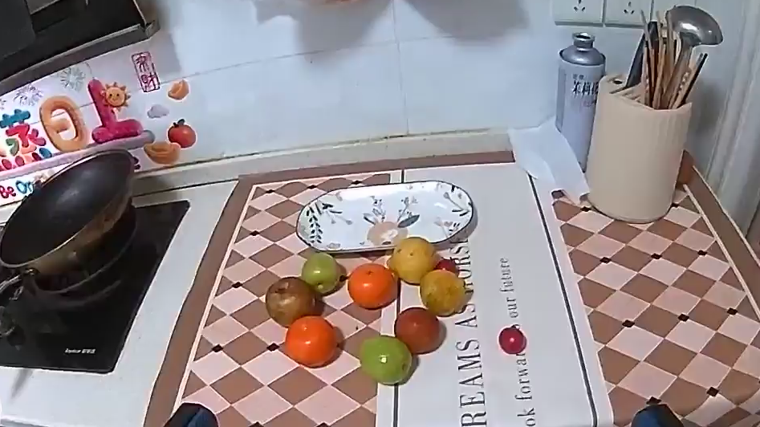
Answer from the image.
Please check if the orange seen at (312, 342)'s width goes beyond 0.1 meters. (yes/no) no
What's the depth to the orange seen at (312, 342) in meters? Use a full sentence. The depth at the orange seen at (312, 342) is 0.592 meters.
Say the depth of the cream utensil holder. (in meters) Use a full sentence. The camera sees the cream utensil holder at a depth of 0.652 meters.
Which lies at the greater depth: the reddish fruit seen at (513, 342) or the oval patterned plate? Use a full sentence. Of the two, the reddish fruit seen at (513, 342) and the oval patterned plate, the farther is the oval patterned plate.
